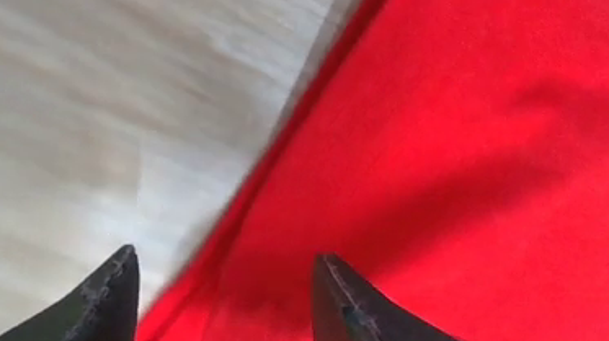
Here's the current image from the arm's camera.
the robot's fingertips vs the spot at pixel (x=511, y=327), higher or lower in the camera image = higher
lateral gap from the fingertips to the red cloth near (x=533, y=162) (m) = right by 0.086
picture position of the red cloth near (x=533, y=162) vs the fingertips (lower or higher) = higher
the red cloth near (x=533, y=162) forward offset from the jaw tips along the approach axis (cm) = 3.9
